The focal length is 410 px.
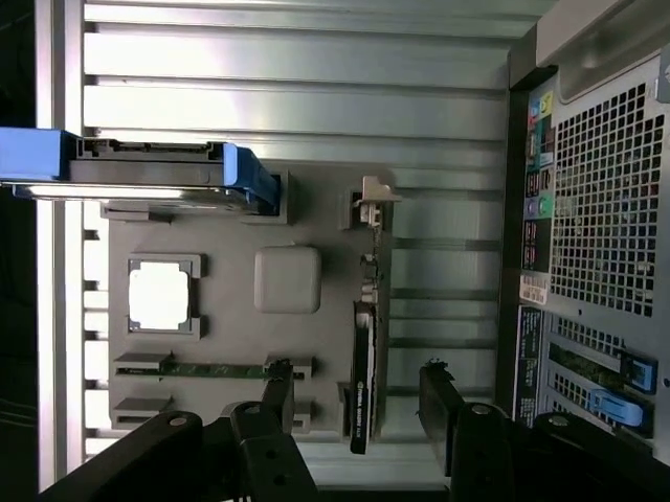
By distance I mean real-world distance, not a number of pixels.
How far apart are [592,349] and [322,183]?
20.9cm

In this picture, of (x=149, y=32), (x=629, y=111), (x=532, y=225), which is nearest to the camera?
(x=629, y=111)

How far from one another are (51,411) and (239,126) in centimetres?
27.3

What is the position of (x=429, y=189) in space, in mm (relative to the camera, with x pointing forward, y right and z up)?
(323, 75, 52)

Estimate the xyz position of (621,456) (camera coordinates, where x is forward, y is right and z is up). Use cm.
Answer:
(8.3, 5.9, -4.1)

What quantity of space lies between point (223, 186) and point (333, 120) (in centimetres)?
17.5

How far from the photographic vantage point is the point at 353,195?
0.281m

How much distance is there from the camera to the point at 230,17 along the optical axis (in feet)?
1.034

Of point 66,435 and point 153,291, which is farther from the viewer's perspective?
point 66,435

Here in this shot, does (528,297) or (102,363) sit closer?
(528,297)

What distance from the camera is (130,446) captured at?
0.287 ft

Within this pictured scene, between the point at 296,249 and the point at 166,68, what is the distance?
228 mm

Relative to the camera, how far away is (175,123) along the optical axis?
0.320 metres

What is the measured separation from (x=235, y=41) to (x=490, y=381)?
1.101 ft

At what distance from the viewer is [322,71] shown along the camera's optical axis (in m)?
0.318

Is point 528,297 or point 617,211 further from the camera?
point 528,297

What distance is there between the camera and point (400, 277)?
1.072 ft

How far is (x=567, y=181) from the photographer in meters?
0.255

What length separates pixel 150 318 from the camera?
30.4 cm

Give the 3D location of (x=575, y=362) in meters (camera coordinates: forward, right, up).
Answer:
(0.269, 0.159, -0.070)

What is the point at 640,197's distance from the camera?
0.636ft

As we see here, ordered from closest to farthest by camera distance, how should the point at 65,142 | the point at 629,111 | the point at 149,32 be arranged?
the point at 65,142, the point at 629,111, the point at 149,32

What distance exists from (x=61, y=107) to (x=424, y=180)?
28.9cm
